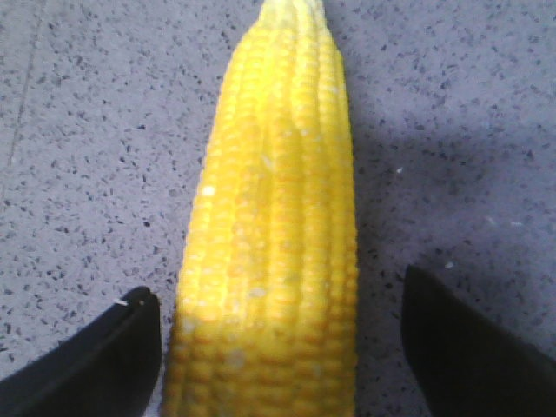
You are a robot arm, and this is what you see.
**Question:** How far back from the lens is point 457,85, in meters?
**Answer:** 0.167 meters

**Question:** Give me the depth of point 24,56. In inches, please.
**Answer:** 7.1 inches

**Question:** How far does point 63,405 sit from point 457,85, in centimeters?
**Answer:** 16.2 centimeters

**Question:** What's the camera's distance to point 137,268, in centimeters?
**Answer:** 15.4 centimeters

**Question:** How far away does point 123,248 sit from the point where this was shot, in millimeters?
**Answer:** 157 millimeters

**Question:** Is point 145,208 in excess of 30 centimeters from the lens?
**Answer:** no

